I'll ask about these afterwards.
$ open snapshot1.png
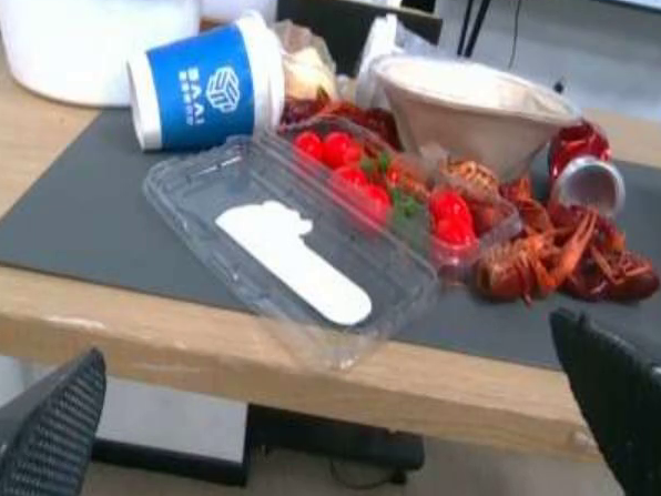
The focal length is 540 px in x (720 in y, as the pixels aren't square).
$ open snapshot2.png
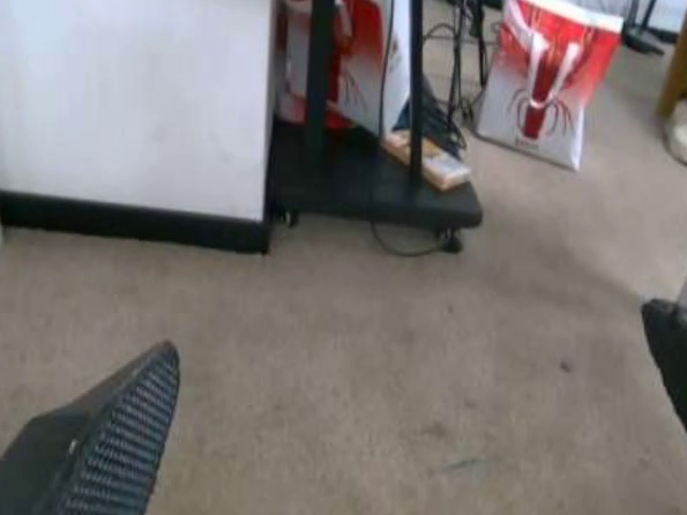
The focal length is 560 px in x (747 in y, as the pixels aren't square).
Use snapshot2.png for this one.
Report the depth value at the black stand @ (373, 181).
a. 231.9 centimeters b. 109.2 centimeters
b.
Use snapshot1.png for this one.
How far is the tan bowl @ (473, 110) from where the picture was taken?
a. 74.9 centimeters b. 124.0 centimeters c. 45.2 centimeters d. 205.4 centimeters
c.
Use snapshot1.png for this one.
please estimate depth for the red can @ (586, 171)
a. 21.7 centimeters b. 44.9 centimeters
b.
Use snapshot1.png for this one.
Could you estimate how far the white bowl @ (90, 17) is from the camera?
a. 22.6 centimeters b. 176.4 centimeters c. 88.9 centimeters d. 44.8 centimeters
d.
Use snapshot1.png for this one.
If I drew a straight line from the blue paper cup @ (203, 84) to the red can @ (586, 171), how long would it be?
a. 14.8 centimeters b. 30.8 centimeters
b.
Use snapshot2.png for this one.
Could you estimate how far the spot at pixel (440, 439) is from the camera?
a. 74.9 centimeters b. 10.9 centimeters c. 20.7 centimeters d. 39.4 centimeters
a.
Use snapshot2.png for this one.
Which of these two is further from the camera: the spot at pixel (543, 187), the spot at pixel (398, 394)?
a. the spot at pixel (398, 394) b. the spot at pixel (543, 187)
b.
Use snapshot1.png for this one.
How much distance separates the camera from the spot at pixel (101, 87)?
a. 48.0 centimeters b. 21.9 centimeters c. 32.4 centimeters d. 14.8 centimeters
a.
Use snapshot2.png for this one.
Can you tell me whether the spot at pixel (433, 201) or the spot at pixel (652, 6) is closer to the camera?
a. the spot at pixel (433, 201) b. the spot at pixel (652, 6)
a.
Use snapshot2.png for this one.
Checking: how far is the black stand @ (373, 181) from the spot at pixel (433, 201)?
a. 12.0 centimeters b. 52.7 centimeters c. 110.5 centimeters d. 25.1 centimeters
a.
